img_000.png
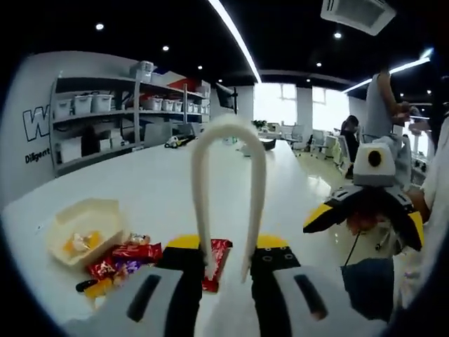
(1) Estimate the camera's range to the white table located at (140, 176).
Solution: approx. 49.8 cm
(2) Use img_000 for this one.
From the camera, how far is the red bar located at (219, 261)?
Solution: approx. 15.7 cm
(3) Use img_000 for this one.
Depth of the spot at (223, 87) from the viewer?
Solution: approx. 183.9 cm
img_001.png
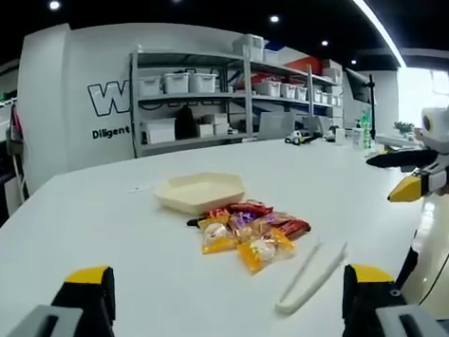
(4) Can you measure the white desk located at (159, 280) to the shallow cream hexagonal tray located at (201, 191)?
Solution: approx. 29.0 cm
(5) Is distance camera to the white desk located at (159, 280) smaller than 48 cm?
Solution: yes
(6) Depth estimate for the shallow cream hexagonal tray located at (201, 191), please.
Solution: approx. 48.8 cm
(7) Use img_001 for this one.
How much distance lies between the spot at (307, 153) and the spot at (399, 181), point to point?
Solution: approx. 53.2 cm
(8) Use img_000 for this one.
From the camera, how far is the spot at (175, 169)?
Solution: approx. 56.9 cm
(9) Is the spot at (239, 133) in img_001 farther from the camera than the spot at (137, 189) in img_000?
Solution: yes
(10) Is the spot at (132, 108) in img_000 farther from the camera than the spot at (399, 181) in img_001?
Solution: yes
